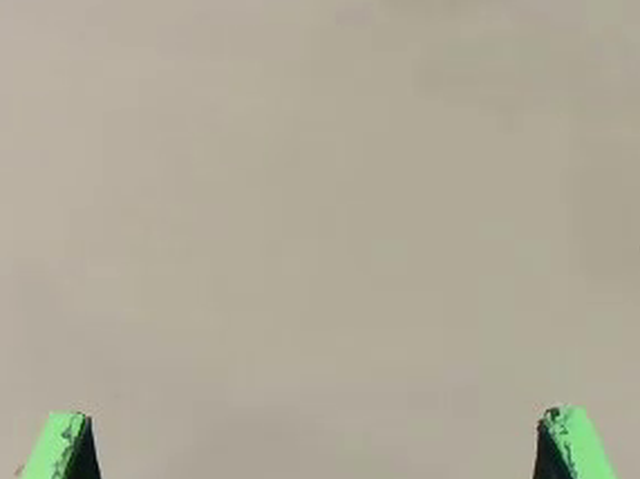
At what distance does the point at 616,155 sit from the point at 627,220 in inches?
1.92

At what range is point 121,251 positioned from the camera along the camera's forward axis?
1.596 ft

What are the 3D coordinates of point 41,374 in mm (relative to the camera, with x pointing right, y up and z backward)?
(-163, -81, -453)

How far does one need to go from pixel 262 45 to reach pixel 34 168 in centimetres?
17.8

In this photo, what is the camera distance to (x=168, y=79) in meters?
0.540

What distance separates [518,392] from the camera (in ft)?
1.493

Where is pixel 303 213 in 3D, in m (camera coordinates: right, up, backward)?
(-0.010, 0.016, -0.498)

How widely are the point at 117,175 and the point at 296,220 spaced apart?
119 mm

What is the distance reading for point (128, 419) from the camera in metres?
0.444

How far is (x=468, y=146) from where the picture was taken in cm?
52.0

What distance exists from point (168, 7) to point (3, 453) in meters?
0.329

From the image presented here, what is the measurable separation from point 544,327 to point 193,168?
239mm

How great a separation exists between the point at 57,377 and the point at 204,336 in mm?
91

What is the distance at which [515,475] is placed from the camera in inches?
17.07

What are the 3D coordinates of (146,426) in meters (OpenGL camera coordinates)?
(-0.097, -0.106, -0.444)

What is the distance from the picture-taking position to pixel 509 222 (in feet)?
1.638

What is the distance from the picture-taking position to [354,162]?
0.513 m

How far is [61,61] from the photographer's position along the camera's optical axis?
54.5cm
